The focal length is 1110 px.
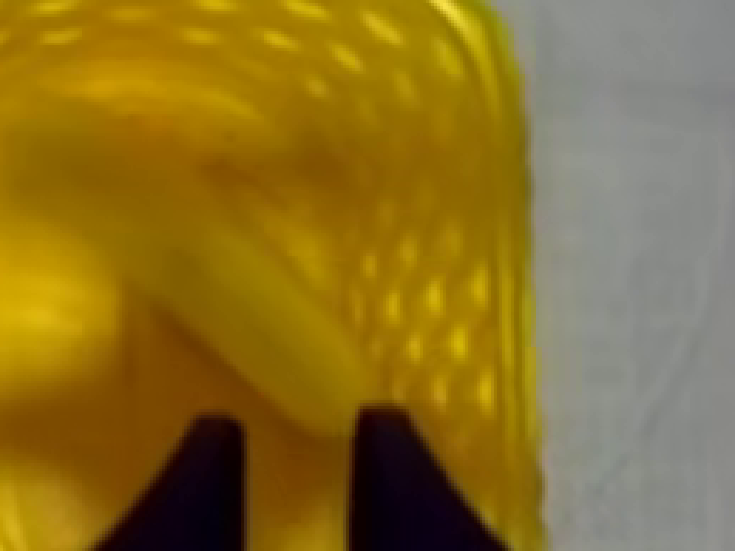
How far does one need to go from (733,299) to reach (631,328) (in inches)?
1.73

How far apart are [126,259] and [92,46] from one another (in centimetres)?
6.6

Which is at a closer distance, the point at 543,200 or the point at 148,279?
the point at 148,279

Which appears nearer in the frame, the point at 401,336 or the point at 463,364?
the point at 463,364

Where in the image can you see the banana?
(262,313)

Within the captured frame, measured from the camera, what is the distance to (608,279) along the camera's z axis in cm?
37.7

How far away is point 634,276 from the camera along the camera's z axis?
37.9cm

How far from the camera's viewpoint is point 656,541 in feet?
1.221

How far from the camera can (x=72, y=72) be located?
0.326m

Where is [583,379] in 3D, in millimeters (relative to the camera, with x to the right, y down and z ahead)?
(73, 35, 371)

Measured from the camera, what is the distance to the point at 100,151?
336 mm

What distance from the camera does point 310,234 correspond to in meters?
0.348

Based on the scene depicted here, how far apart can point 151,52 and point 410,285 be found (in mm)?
105

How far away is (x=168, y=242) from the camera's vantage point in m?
0.337

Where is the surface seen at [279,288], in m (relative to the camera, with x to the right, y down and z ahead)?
(-0.027, 0.004, 0.339)

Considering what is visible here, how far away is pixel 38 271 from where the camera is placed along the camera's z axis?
1.079 feet

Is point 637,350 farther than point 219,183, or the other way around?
point 637,350

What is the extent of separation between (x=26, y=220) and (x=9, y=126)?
0.097 feet
